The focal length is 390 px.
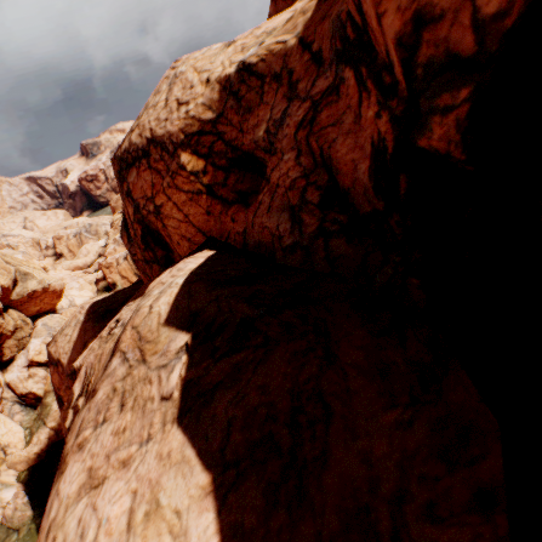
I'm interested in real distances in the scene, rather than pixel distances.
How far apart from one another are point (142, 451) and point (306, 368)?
351 cm

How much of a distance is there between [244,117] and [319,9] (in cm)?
323

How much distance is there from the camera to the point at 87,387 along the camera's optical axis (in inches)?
435

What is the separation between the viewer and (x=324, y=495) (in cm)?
499

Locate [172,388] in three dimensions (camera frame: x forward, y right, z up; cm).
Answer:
(754, -201, -240)

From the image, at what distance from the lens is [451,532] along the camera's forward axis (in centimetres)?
444

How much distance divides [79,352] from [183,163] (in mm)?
14260

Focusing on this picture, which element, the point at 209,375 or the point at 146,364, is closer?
the point at 209,375

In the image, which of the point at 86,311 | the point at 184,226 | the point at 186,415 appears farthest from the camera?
the point at 86,311

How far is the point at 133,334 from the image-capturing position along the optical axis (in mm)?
9846

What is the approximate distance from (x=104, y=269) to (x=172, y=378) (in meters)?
51.2

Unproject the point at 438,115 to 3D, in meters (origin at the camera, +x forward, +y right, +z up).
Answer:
(6.80, 2.64, 2.46)

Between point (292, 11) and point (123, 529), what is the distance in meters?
15.6

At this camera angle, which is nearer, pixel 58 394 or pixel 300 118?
pixel 300 118

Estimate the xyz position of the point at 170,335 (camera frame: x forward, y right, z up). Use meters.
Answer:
(8.75, -2.37, -1.52)

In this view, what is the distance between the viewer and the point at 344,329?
7090mm

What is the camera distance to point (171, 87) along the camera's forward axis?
48.0ft

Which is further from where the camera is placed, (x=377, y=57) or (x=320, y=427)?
(x=377, y=57)

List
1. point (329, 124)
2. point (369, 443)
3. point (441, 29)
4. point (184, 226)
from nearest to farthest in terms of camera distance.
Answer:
point (369, 443)
point (441, 29)
point (329, 124)
point (184, 226)

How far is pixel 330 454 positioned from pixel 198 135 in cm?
1087

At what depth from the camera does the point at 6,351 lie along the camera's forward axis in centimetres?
3961

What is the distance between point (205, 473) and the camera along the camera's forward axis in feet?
19.1

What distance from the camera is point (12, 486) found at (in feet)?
98.4
